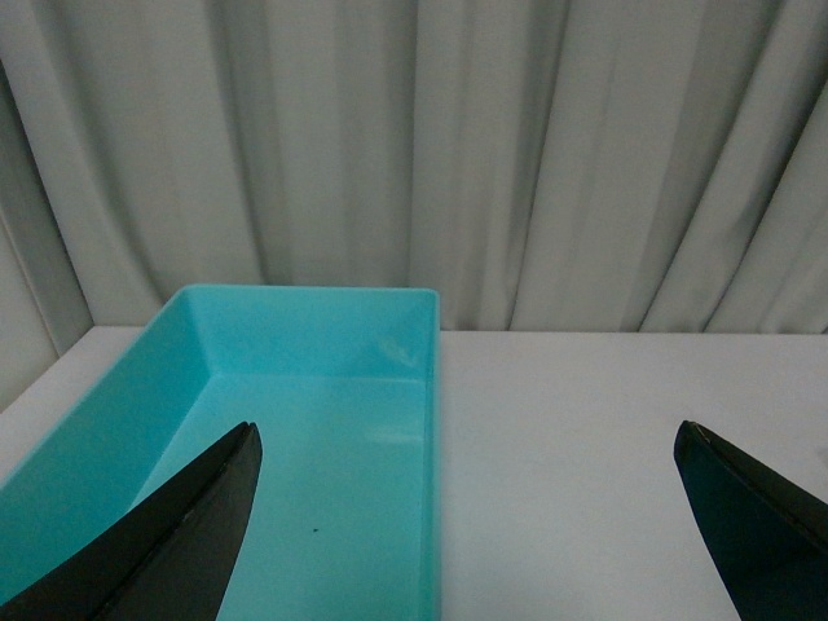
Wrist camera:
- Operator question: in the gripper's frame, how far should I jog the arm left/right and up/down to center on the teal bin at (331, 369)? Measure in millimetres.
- 91 millimeters to the left and 238 millimeters down
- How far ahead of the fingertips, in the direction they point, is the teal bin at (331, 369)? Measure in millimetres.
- 351 millimeters
